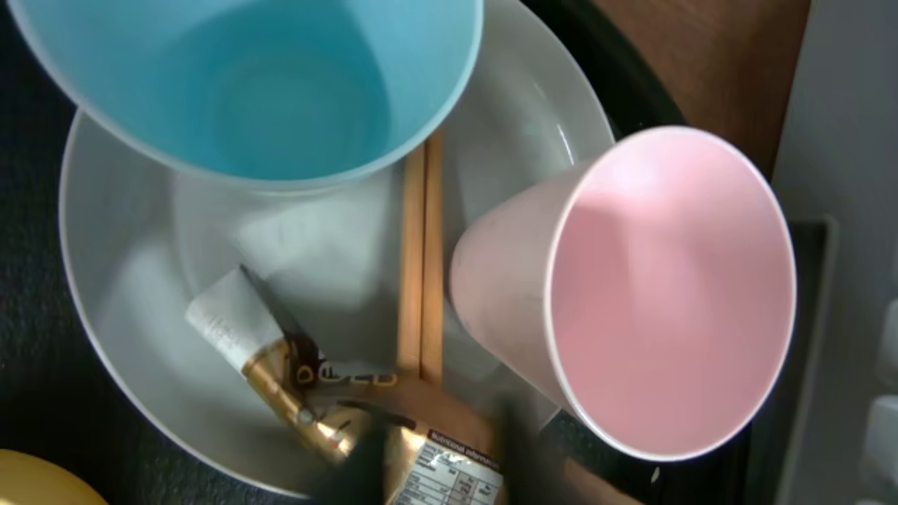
From the fingertips, the distance to the pink cup at pixel (622, 281) comes to 9.1 centimetres.
Aiming the tool tip at the blue cup at pixel (275, 96) without moving forward requires 6.1 centimetres left and 5.1 centimetres up.
Straight-line range from the fingertips to the plate at pixel (160, 229): 11.3 centimetres.
From the lens, the blue cup at pixel (275, 96) is about 16.1 centimetres away.
